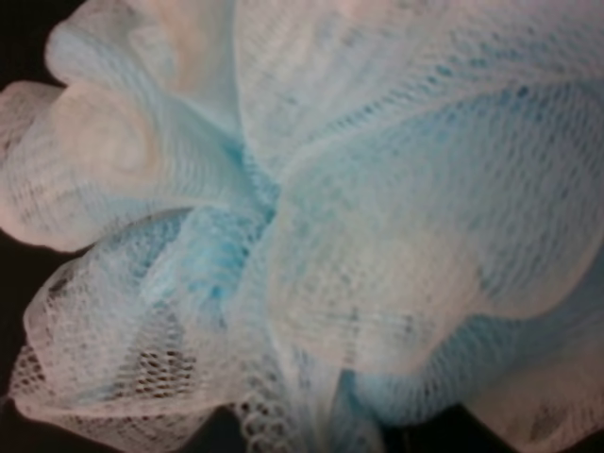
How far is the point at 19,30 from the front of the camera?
0.575ft
